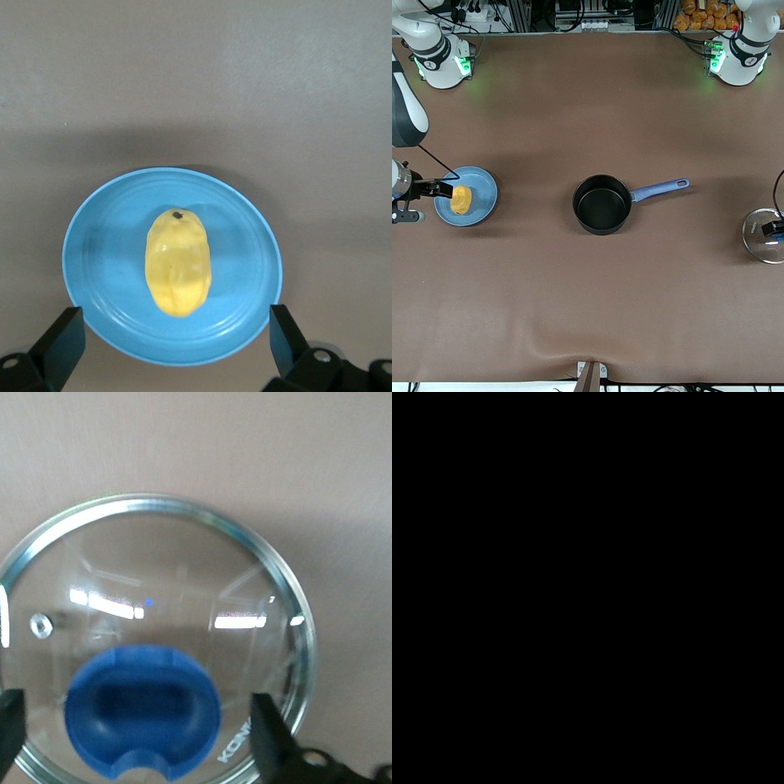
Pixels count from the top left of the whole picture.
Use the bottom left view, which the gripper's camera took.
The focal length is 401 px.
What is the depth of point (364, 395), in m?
0.189
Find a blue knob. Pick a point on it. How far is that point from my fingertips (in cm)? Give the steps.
Where the fingertips would meet: pixel (137, 718), depth ≈ 16.4 cm
Blue knob: pixel (139, 712), depth ≈ 15.8 cm
Forward = object depth - fingertip depth = 15.8 - 16.4 = -0.6 cm
Right of the fingertips ≈ 0.1 cm
Down from the fingertips ≈ -0.5 cm
Distance = sqrt(forward^2 + right^2 + down^2) = sqrt((-0.6)^2 + 0.1^2 + (-0.5)^2) = 0.8 cm
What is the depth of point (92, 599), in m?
0.200
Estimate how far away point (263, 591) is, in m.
0.200
